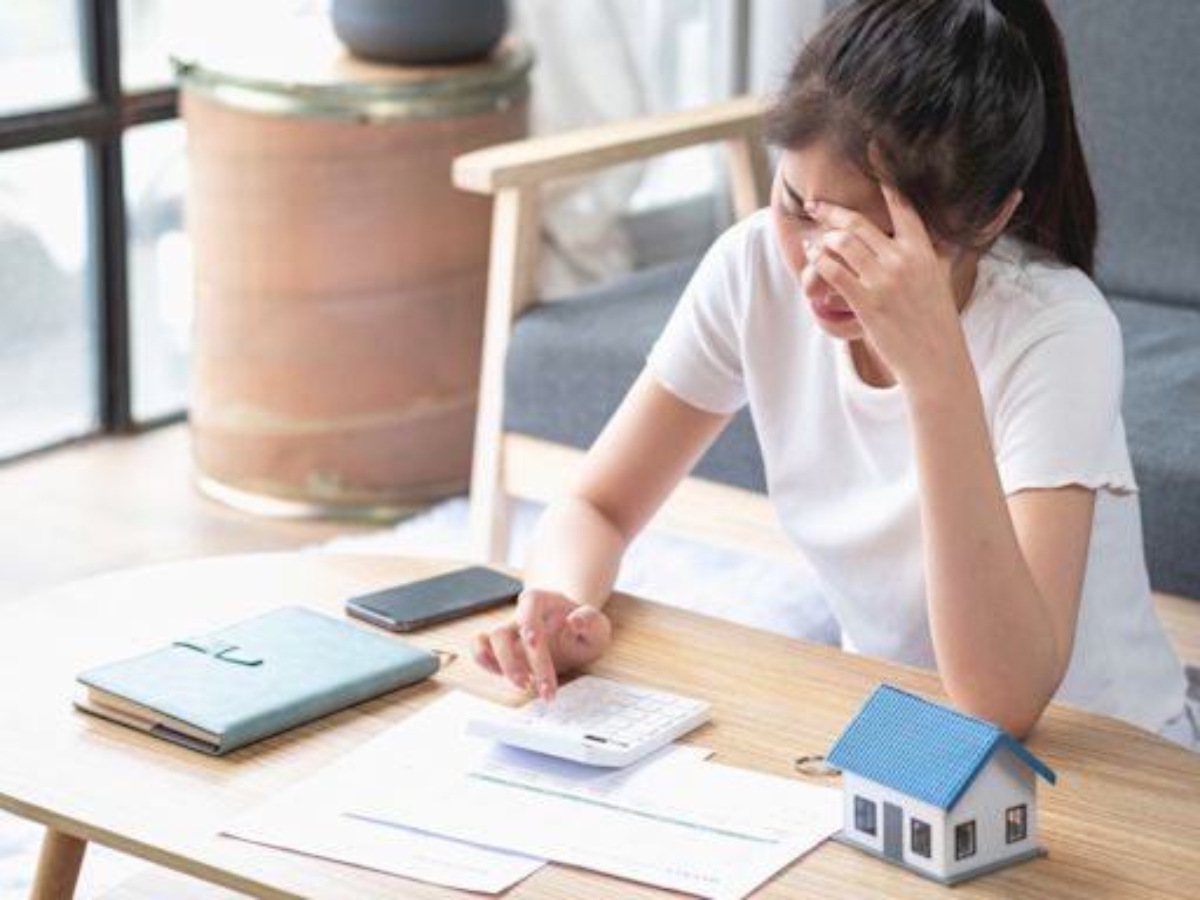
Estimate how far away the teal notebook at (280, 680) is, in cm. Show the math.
Edge pixels: (78, 707), (438, 657)
Real span across the line of sight ~ 30.5 cm
Span in the image = sqrt((438 - 78)**2 + (707 - 657)**2) = 363 px
Focal length ~ 3290 px
Distance from the camera = focal length * real span / span in the image = 3290 * 30.5 / 363 = 276.4 cm
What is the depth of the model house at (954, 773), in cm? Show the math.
Edge pixels: (824, 756), (1039, 841)
Real span across the line of sight ~ 17.5 cm
Span in the image = sqrt((1039 - 824)**2 + (841 - 756)**2) = 231 px
Distance from the camera = focal length * real span / span in the image = 3290 * 17.5 / 231 = 249.2 cm
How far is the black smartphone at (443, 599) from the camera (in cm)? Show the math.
Edge pixels: (359, 620), (517, 580)
Real span across the line of sight ~ 14.8 cm
Span in the image = sqrt((517 - 359)**2 + (620 - 580)**2) = 163 px
Distance from the camera = focal length * real span / span in the image = 3290 * 14.8 / 163 = 298.7 cm
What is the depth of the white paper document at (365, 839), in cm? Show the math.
Edge pixels: (262, 803), (541, 867)
Real span across the line of sight ~ 21.9 cm
Span in the image = sqrt((541 - 262)**2 + (867 - 803)**2) = 286 px
Distance from the camera = focal length * real span / span in the image = 3290 * 21.9 / 286 = 251.9 cm
